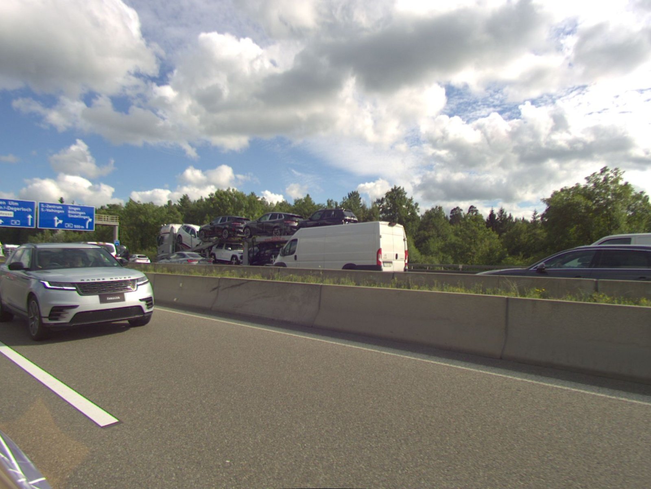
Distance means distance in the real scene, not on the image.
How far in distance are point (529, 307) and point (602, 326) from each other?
0.84 metres

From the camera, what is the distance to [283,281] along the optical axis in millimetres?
9600

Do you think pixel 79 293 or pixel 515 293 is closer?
pixel 515 293

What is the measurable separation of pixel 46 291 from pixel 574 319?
9.56 m

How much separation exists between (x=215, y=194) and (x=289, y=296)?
5938cm

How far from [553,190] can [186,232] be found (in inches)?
1153

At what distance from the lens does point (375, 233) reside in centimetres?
1491

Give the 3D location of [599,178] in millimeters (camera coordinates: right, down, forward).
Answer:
(21566, -5022, 31856)

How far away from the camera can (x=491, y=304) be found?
5711mm

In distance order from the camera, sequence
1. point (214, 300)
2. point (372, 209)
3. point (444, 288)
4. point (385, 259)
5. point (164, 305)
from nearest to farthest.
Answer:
point (444, 288), point (214, 300), point (164, 305), point (385, 259), point (372, 209)

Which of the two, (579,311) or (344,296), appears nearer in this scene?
(579,311)

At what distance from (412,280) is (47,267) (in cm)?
794

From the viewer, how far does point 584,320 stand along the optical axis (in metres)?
4.91

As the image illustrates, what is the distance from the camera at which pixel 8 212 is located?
64.2 m

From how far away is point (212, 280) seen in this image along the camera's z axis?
408 inches

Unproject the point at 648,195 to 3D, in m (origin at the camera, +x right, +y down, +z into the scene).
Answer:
(23.22, -3.43, 29.15)

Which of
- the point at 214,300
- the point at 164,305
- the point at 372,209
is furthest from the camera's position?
the point at 372,209

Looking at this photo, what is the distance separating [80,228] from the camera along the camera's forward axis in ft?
236

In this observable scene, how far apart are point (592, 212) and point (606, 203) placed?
1.03m

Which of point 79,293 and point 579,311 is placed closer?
point 579,311

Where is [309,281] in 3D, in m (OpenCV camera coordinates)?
(-0.35, 0.80, 9.05)

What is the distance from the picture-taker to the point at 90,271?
30.1 feet

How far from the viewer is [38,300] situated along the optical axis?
849 cm
